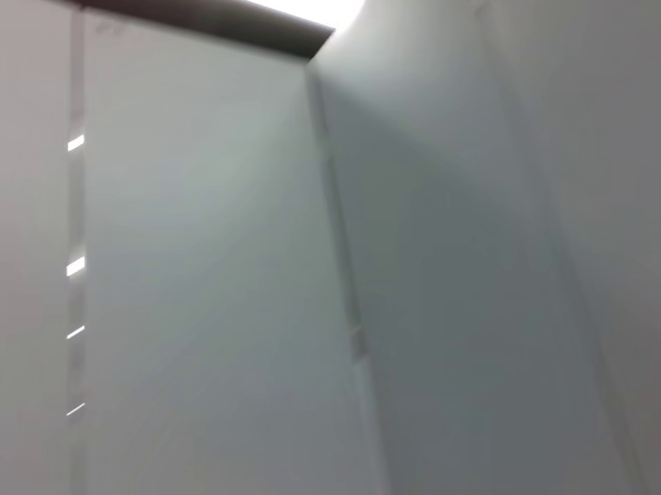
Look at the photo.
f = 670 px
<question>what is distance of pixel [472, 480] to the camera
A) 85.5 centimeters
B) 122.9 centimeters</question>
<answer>A) 85.5 centimeters</answer>
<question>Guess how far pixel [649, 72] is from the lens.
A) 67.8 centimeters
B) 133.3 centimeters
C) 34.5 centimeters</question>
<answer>A) 67.8 centimeters</answer>
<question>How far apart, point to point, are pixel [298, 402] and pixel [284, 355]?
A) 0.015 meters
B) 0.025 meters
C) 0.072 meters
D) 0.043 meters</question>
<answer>C) 0.072 meters</answer>
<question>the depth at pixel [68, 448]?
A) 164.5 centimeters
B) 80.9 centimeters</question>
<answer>B) 80.9 centimeters</answer>
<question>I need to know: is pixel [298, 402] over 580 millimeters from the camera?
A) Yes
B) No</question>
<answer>A) Yes</answer>
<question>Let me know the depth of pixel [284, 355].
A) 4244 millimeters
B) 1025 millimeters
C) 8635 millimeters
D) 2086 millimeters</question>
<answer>B) 1025 millimeters</answer>
